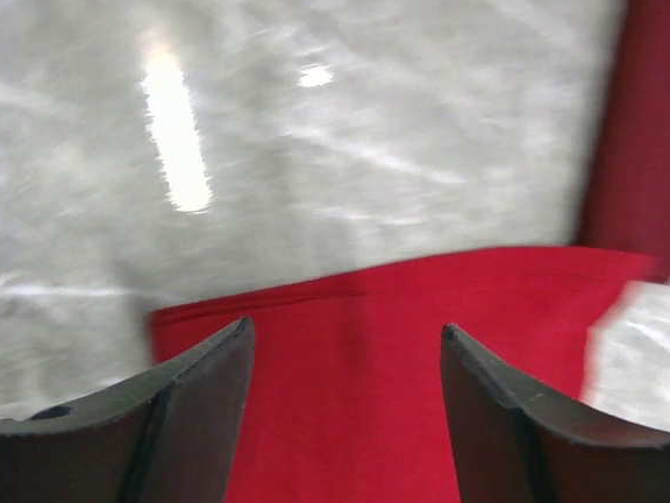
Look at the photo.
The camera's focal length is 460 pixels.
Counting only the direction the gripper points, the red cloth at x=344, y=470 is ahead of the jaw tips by 1.3cm.
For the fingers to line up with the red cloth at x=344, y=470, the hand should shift 0.8cm to the left.
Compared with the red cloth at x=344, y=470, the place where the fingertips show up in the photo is higher.
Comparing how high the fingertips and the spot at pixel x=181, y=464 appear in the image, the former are higher.
